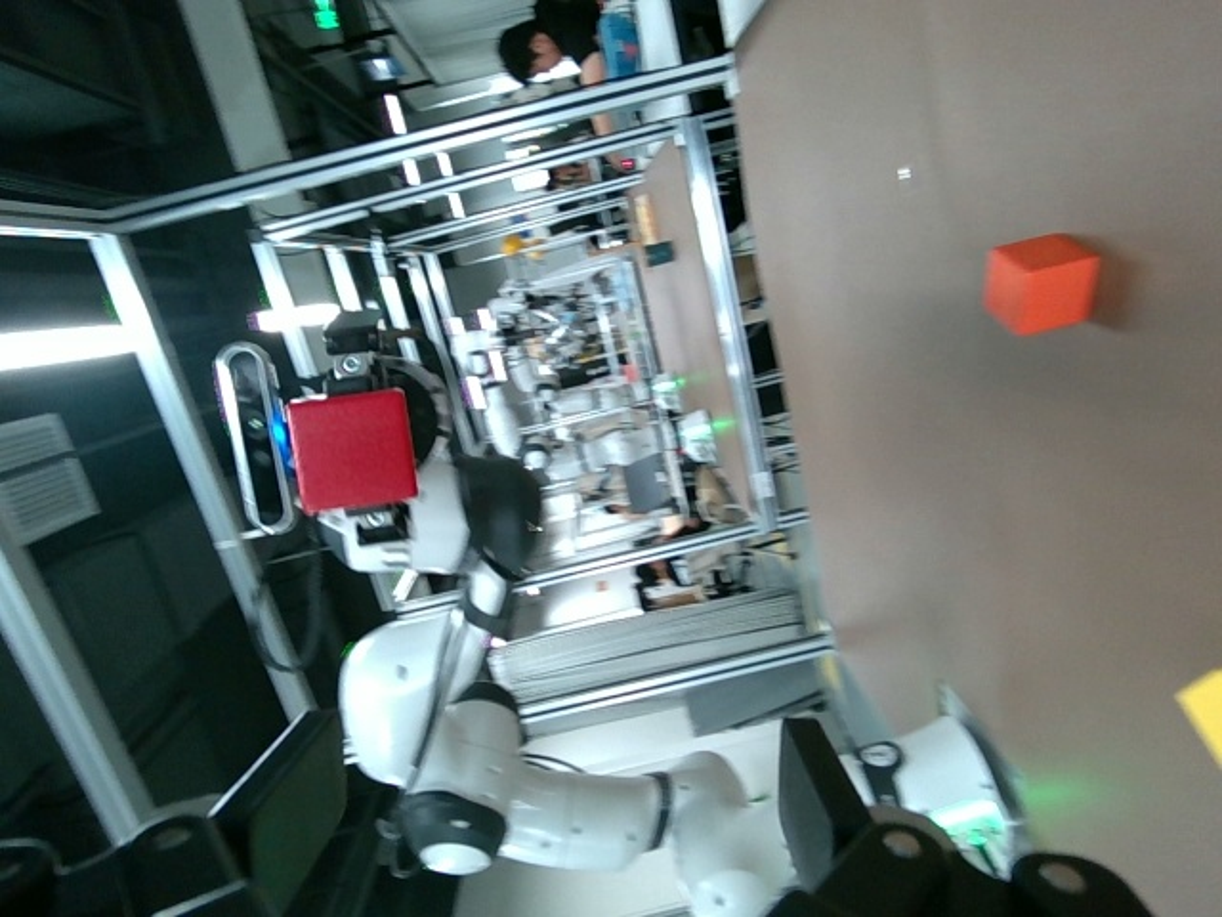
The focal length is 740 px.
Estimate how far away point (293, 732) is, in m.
0.136
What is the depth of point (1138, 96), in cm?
43.0
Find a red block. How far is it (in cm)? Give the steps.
Position in the image: (1041, 277)
Edge pixels: (1042, 237), (1042, 331)
Size in the image = 331 - 237 = 94 px
Physical size ≈ 6.7 cm
Depth = focal length · physical size / size in the image = 740 · 6.7 / 94 = 52.7 cm
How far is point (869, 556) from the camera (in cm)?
119.3
